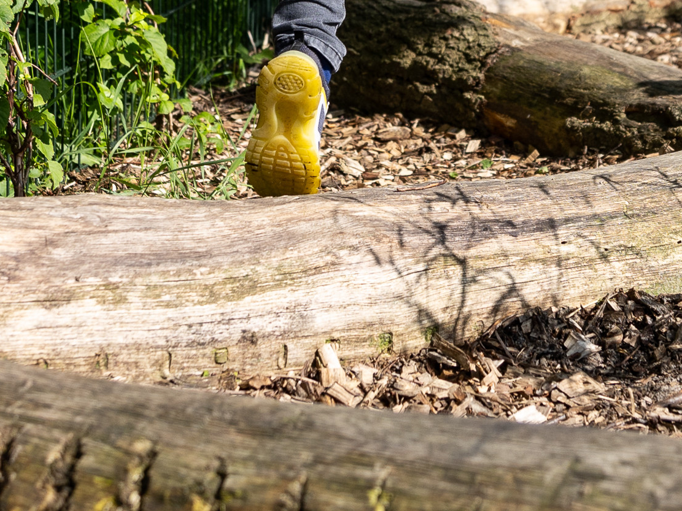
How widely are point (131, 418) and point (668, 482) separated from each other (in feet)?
2.11

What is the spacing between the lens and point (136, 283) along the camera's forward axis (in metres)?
2.43

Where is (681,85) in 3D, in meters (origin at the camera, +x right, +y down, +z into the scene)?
(0.95, -0.47, 3.99)

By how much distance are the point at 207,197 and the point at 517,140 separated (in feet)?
3.41

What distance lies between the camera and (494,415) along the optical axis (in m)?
2.54

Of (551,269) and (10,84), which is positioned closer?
(551,269)

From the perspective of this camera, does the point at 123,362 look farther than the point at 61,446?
Yes

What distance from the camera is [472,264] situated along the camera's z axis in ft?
8.97

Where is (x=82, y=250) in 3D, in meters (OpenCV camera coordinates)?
(-0.43, -0.01, 2.41)

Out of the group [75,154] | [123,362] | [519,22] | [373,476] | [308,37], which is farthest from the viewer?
[519,22]

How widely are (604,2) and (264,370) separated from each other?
339 centimetres

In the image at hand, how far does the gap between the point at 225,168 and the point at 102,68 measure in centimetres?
43

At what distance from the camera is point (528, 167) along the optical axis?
13.7 feet

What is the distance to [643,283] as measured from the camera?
112 inches

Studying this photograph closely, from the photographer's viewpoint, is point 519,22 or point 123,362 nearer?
point 123,362

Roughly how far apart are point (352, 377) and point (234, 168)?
1.43 metres

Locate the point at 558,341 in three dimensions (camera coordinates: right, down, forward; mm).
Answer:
(416, 164, 2757)

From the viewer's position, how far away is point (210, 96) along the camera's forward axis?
191 inches

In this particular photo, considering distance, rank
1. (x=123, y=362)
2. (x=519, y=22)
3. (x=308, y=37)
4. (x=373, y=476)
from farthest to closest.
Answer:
(x=519, y=22), (x=308, y=37), (x=123, y=362), (x=373, y=476)

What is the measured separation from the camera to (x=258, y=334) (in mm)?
2536

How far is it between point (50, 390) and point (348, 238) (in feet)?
2.98

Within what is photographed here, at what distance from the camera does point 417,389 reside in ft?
8.54

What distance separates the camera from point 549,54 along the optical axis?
433cm
